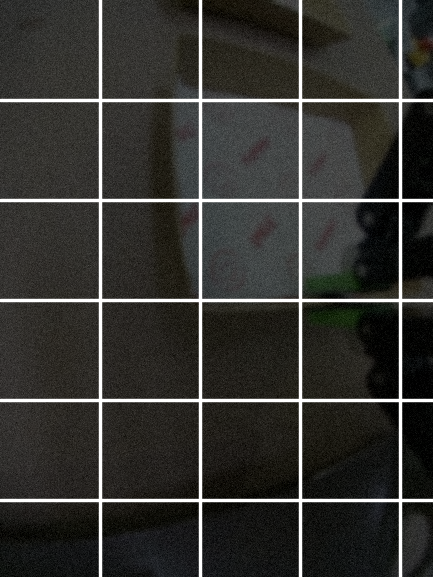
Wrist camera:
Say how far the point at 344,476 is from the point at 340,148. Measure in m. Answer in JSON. {"result_m": 0.205}
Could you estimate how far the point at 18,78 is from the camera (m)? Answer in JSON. {"result_m": 0.118}
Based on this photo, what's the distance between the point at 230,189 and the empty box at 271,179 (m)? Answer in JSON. {"result_m": 0.026}
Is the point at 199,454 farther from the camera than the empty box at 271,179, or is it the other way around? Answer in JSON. {"result": "empty box at 271,179"}
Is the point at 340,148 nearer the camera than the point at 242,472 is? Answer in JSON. {"result": false}
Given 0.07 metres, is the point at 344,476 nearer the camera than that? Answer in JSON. {"result": false}
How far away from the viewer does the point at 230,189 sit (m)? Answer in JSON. {"result_m": 0.152}
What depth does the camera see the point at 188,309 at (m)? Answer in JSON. {"result_m": 0.143}
